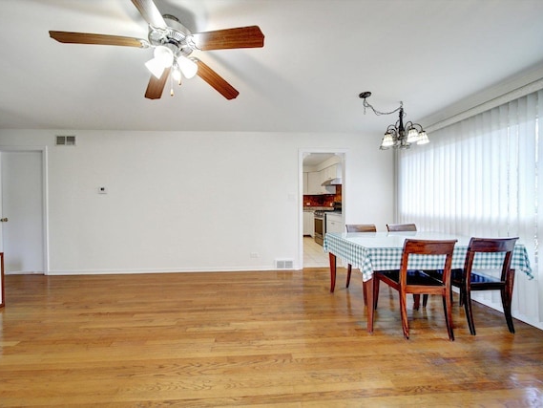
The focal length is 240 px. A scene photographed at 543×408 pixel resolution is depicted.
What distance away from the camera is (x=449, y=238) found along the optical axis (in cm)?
263

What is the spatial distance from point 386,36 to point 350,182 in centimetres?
270

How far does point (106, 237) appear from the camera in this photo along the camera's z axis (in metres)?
3.88

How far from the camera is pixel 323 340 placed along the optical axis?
2046mm

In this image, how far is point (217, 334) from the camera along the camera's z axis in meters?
2.11

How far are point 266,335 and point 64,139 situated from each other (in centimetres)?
434

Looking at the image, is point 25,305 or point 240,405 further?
point 25,305

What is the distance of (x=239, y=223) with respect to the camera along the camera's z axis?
13.5 feet

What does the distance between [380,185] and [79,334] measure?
4.58 meters

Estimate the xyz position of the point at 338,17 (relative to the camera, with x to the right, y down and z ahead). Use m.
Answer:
(0.45, -1.26, 1.64)

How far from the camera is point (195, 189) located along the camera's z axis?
4.04 m

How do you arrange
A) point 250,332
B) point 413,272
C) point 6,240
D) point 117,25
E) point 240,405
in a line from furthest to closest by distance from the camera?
point 6,240 → point 413,272 → point 250,332 → point 117,25 → point 240,405

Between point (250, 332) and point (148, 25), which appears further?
point (250, 332)

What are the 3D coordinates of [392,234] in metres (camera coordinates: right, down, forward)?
(1.45, 0.37, 2.94)

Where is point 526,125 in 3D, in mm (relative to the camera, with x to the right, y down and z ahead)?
(2403, -739, 2364)

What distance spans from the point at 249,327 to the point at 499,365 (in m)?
1.90

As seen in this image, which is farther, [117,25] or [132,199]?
[132,199]

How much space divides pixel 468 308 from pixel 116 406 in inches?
109

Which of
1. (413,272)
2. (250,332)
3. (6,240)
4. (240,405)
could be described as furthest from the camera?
(6,240)

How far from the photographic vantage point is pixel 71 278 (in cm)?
362

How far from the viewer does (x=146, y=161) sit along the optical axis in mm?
3941

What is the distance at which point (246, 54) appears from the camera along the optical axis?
79.0 inches

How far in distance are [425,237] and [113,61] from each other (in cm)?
352
